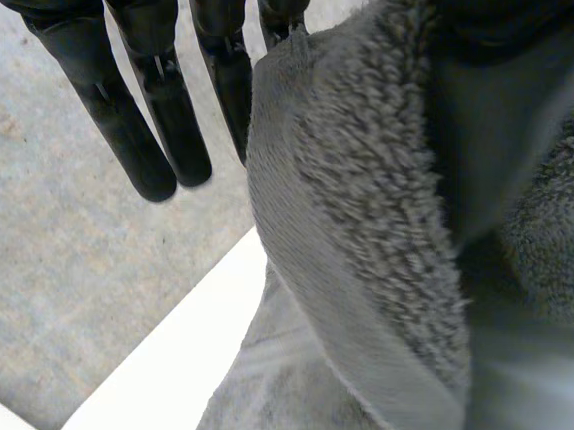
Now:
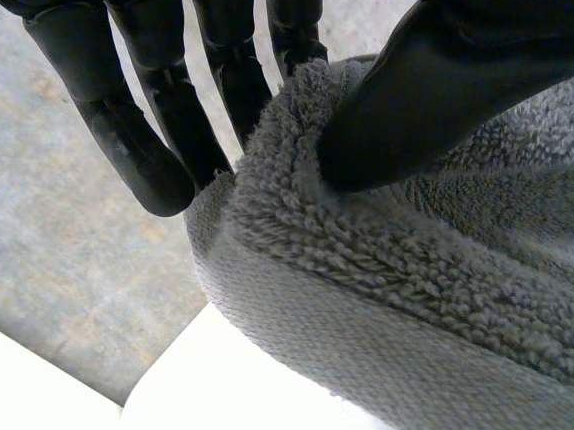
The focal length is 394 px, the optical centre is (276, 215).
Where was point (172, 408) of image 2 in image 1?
[94, 429]
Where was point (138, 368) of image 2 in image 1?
[74, 400]
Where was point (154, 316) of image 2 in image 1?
[94, 346]
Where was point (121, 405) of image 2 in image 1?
out of view
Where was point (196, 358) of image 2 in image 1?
[126, 382]
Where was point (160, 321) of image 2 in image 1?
[100, 351]
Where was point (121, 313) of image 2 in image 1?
[61, 341]
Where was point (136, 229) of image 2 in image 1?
[83, 259]
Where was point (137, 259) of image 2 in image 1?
[81, 288]
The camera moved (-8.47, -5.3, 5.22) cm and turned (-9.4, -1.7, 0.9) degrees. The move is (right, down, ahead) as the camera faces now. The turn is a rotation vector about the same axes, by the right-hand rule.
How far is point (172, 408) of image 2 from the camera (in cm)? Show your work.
Match in image 1: (94, 429)
Lens distortion: small
Corrected for the turn = (94, 429) rotated by (9.4, 1.7, -0.9) degrees = (123, 352)
Parallax in y = 352 - 408 = -56 px
Pixels from centre = 352 - 215 = 137 px
Depth = (focal length * move down - pixels from centre * move ahead) / parallax = (394 * (-5.3) - 137 * 5.22) / (-56) = (-2088.2 - 715.14) / (-56) = -2803.34 / (-56) = 50.1 cm
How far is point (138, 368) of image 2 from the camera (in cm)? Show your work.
Match in image 1: (74, 400)
Lens distortion: small
Corrected for the turn = (74, 400) rotated by (9.4, 1.7, -0.9) degrees = (102, 327)
Parallax in y = 327 - 368 = -41 px
Pixels from centre = 327 - 215 = 112 px
Depth = (focal length * move down - pixels from centre * move ahead) / parallax = (394 * (-5.3) - 112 * 5.22) / (-41) = (-2088.2 - 584.64) / (-41) = -2672.84 / (-41) = 65.2 cm
